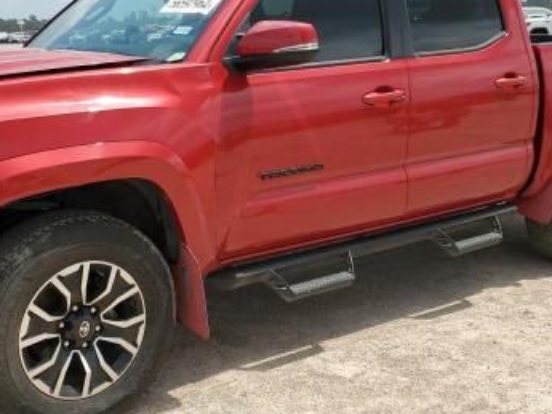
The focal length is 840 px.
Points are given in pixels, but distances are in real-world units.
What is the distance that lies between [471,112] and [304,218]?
1.22 meters

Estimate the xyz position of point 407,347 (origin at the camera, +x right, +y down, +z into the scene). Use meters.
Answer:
(0.62, 0.67, 4.13)

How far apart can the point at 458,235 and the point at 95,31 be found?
2274 mm

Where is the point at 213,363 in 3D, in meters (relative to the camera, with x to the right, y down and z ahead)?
(-0.29, 0.73, 3.94)

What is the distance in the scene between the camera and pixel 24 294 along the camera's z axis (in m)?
2.99

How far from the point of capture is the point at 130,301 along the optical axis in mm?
3345

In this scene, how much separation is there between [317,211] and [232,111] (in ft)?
2.23

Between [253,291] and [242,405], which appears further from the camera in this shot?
[253,291]

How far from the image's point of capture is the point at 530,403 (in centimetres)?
355

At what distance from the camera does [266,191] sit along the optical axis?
3.69m

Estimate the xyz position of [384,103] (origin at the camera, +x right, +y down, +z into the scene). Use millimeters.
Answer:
(512, -494, 4057)

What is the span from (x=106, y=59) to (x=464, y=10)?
2.16 meters

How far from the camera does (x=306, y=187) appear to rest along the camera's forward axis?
3.83m

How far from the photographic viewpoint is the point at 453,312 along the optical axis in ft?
15.2

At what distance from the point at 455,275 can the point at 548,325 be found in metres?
0.94

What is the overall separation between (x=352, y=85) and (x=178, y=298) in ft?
4.18

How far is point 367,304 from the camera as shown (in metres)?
4.76

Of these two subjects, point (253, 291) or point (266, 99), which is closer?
point (266, 99)

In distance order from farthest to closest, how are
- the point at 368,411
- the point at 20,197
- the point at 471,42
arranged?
the point at 471,42
the point at 368,411
the point at 20,197

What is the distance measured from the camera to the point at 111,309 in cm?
327

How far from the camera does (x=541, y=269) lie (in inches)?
215

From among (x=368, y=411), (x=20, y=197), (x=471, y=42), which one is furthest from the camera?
(x=471, y=42)

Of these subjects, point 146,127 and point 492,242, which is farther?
point 492,242
